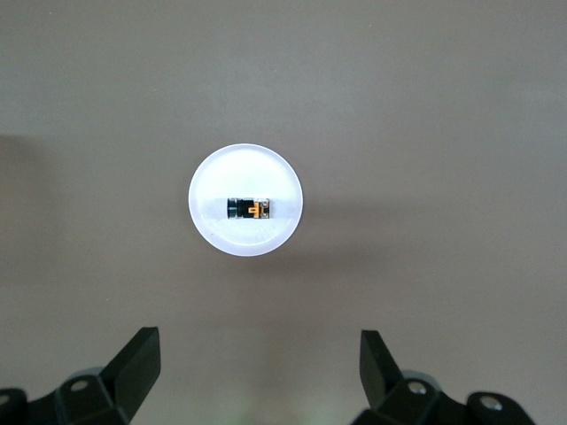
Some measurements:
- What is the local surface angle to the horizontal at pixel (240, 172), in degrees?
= 1
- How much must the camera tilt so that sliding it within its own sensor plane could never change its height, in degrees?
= 11
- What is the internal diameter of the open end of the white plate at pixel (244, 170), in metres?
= 0.18
